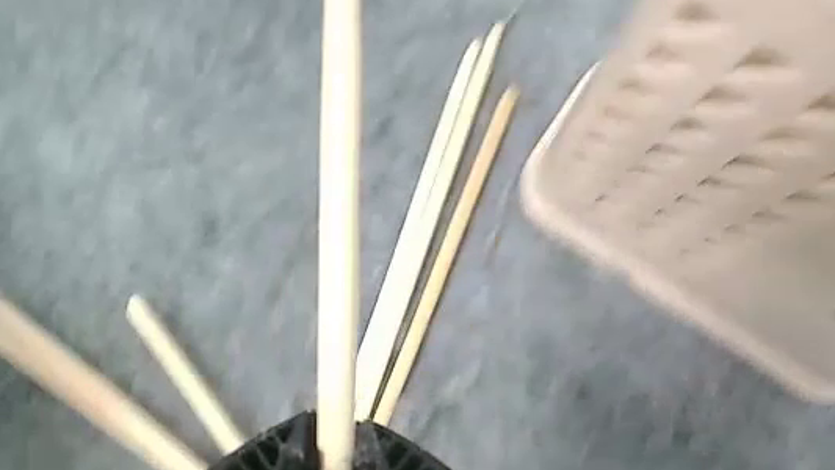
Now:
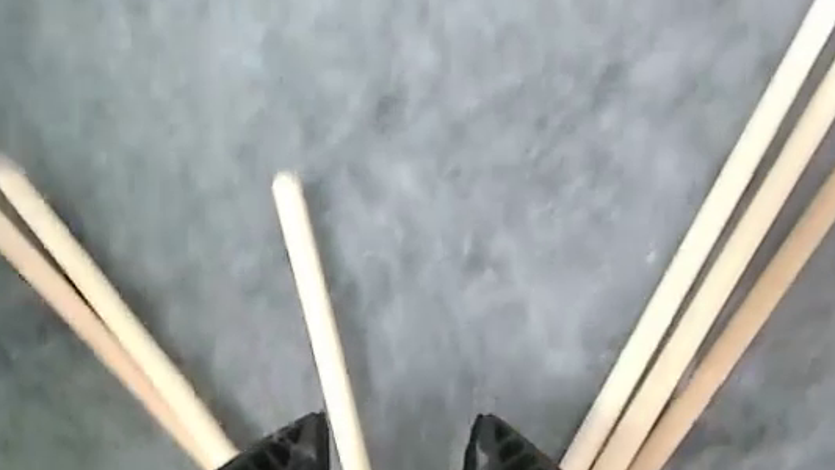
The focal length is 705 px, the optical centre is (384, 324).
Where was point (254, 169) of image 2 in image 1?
[143, 279]
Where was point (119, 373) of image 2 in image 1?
[79, 406]
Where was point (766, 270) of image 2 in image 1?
[437, 279]
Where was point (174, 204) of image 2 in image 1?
[100, 306]
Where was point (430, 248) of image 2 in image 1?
[249, 303]
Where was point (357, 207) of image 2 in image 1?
[205, 288]
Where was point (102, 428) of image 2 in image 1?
[73, 443]
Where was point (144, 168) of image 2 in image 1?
[81, 289]
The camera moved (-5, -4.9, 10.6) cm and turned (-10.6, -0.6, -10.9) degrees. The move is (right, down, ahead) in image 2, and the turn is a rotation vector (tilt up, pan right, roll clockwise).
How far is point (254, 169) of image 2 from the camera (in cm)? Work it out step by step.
Match in image 1: (143, 279)
Lens distortion: small
Corrected for the turn = (143, 279) rotated by (10.6, 0.6, 10.9) degrees = (169, 100)
Parallax in x = 169 - 254 = -85 px
Pixels from centre = 169 - 384 = -215 px
Depth = (focal length · move right - pixels from centre · move ahead) / parallax = (705 · (-5) - (-215) · 10.6) / (-85) = (-3525 - (-2279)) / (-85) = -1246 / (-85) = 14.7 cm
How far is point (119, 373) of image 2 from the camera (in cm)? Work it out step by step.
Match in image 1: (79, 406)
Lens distortion: small
Corrected for the turn = (79, 406) rotated by (10.6, 0.6, 10.9) degrees = (89, 217)
Parallax in y = 217 - 373 = -156 px
Pixels from centre = 217 - 324 = -107 px
Depth = (focal length · move down - pixels from centre · move ahead) / parallax = (705 · (-4.9) - (-107) · 10.6) / (-156) = (-3454.5 - (-1134.2)) / (-156) = -2320.3 / (-156) = 14.9 cm
